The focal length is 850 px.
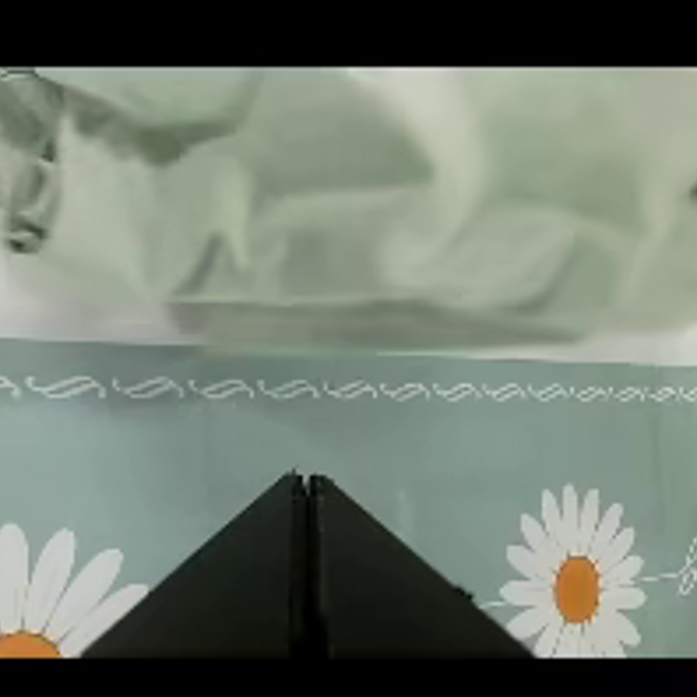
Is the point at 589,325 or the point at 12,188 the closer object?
the point at 12,188

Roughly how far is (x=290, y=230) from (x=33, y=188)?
11.9 centimetres

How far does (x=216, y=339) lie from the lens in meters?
0.374

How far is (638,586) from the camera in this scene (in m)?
0.506

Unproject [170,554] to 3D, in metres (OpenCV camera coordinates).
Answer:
(-0.074, 0.086, 0.349)

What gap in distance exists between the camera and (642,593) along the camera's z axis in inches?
19.96

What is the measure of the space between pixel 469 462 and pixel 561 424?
0.239 ft

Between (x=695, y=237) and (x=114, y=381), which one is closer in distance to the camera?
(x=114, y=381)

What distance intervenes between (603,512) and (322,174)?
25.6 centimetres

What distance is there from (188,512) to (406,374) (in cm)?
13.5

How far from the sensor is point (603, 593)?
48.9 cm

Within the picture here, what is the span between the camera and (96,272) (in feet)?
1.137

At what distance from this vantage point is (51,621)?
319mm

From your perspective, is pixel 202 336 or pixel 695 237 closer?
pixel 202 336

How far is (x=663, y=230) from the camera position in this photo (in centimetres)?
55.9

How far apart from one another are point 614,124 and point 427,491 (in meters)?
0.269

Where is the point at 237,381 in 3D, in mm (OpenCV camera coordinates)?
(-50, 15, 377)

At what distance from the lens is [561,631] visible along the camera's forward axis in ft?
1.531

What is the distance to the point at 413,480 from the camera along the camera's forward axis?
42.4cm

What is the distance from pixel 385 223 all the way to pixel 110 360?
16.2 cm

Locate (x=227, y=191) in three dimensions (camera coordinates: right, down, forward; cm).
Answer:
(-5.5, -7.1, 38.5)
